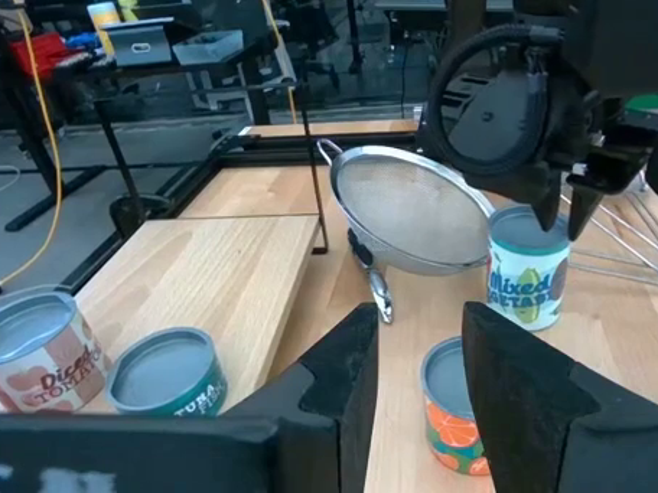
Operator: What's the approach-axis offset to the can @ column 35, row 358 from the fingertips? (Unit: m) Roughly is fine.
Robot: Roughly 0.13 meters.
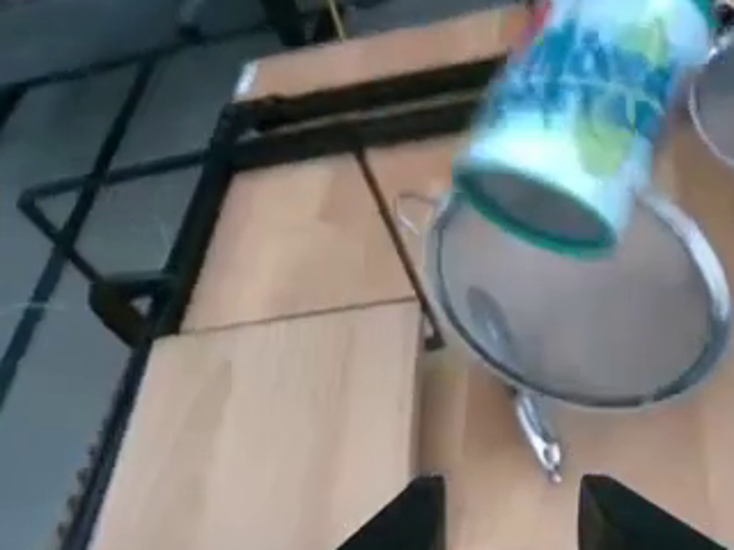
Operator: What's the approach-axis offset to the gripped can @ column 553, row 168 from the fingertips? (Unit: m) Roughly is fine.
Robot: Roughly 0.14 meters.
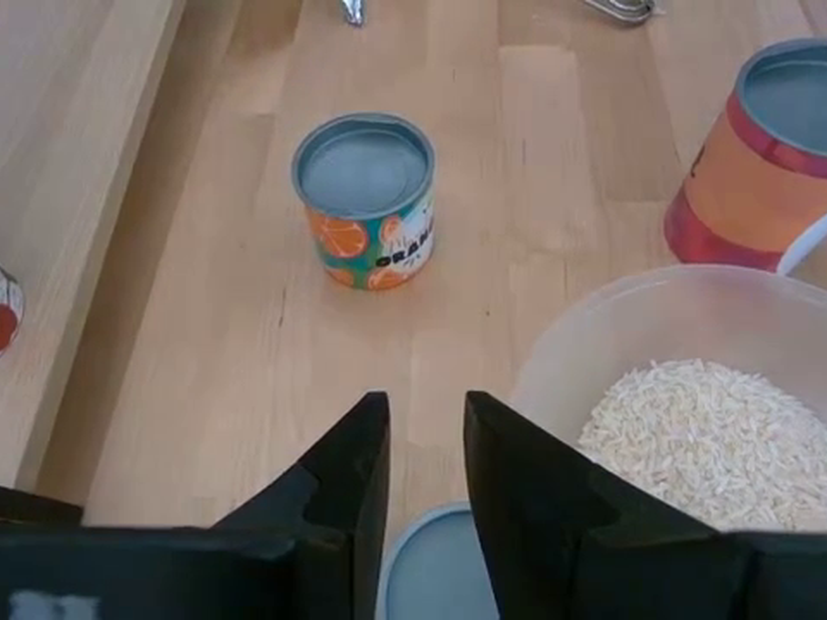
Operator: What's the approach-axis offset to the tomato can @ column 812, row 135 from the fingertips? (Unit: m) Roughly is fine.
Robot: Roughly 0.12 meters.
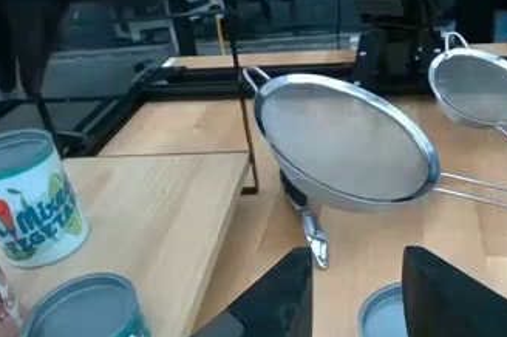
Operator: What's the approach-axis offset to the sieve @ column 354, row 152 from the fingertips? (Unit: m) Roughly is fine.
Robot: Roughly 0.37 meters.
